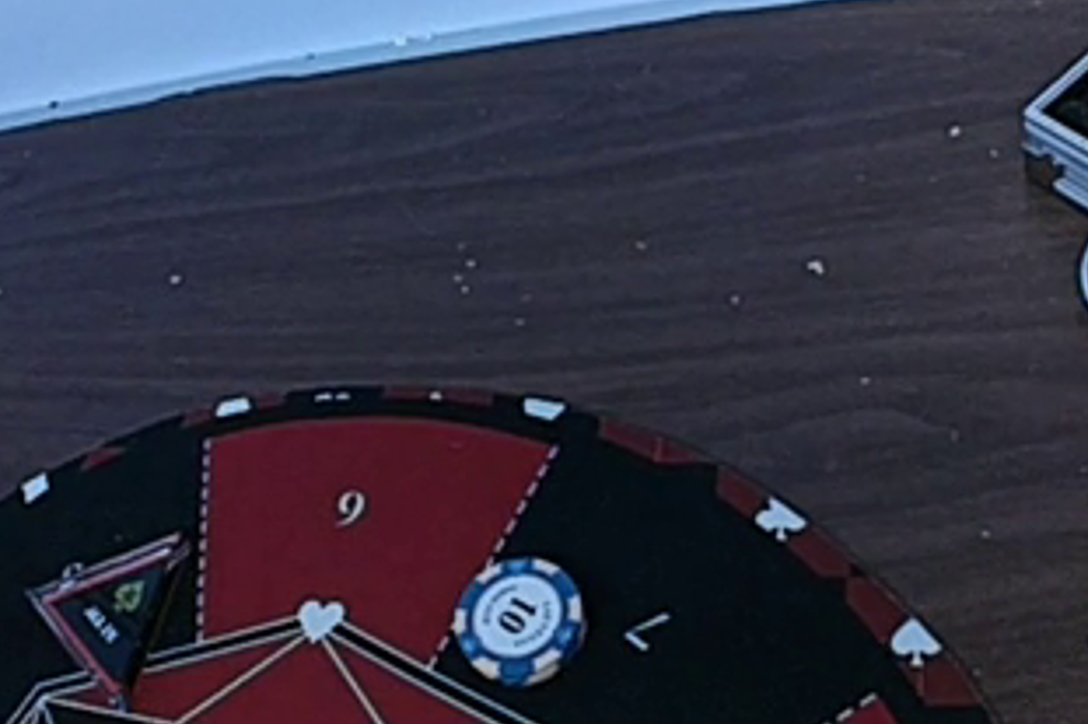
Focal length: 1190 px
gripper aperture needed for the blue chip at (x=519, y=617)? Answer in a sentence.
I'd say 4.0 cm.
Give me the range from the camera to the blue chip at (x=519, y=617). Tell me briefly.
Maybe 34.3 cm.
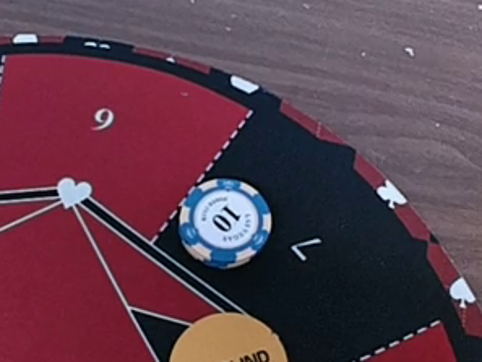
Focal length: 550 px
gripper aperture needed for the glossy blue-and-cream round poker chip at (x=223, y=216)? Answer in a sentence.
I'd say 4.0 cm.
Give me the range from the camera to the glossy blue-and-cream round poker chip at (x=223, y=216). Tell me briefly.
Maybe 23.9 cm.
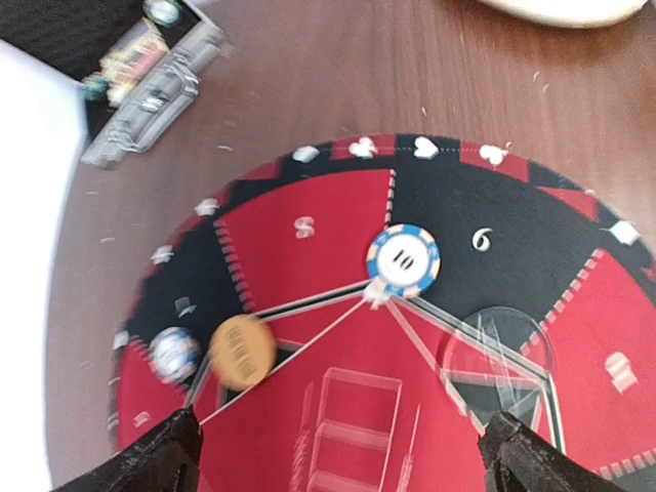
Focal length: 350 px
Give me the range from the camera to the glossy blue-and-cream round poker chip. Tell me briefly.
Maybe 18.8 cm.
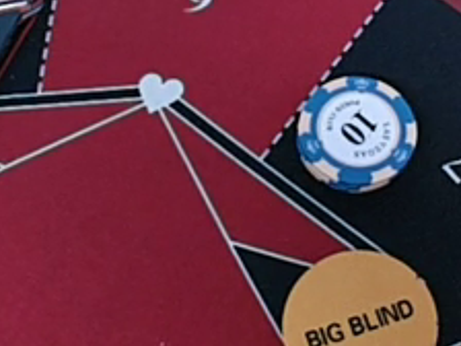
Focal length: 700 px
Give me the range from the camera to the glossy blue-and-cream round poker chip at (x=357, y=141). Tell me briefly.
Maybe 23.1 cm.
